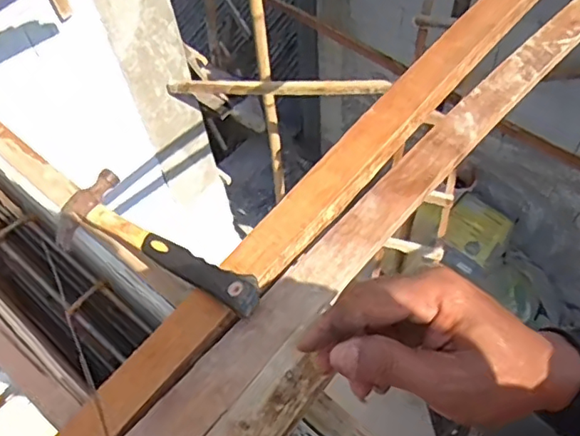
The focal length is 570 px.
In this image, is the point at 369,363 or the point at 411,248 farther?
the point at 411,248

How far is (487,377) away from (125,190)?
8.643 ft

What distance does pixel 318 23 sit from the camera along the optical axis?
276.7 cm

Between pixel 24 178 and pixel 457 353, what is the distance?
2.381 ft

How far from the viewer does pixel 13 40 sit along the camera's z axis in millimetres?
1962

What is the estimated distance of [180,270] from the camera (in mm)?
661

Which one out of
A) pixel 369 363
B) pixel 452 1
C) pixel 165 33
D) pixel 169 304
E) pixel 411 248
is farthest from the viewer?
pixel 411 248

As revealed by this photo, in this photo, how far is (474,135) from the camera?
78.2cm

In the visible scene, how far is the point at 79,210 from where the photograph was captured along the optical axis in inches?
30.04

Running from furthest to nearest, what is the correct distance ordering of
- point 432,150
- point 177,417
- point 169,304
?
point 432,150 > point 169,304 > point 177,417

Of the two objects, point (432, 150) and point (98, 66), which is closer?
point (432, 150)

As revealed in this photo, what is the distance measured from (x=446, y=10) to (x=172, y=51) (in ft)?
3.833

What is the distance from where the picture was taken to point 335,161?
71.2cm

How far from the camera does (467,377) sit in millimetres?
290

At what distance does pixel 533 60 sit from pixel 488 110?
139 millimetres

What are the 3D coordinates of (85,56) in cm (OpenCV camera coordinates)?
(-80.1, -63.2, 222.9)

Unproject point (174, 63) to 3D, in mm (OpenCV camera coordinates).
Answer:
(-513, -686, 2527)

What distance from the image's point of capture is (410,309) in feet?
0.979

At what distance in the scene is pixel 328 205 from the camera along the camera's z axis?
0.709 metres

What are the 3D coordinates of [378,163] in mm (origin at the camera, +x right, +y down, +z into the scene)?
(115, -70, 730)

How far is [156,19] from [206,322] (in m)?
1.998

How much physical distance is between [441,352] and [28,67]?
84.96 inches
